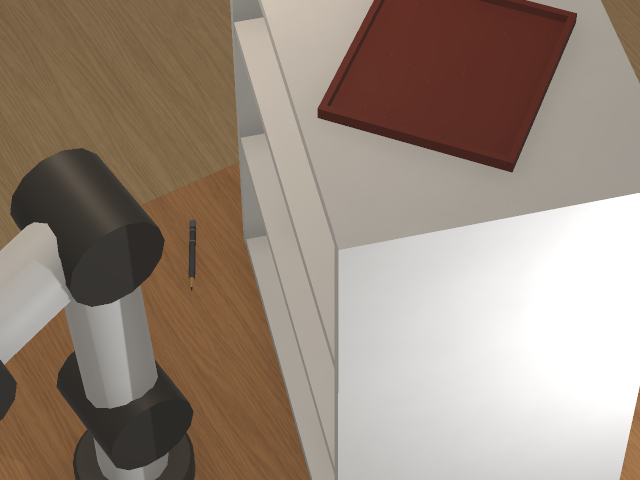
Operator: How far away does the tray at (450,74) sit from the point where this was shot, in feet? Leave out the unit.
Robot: 6.0
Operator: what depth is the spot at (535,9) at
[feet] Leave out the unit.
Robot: 6.1
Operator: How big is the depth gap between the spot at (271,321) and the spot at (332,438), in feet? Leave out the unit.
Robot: 1.1
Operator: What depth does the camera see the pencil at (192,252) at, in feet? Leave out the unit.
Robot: 7.9
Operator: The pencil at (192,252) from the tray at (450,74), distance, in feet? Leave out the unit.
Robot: 2.3
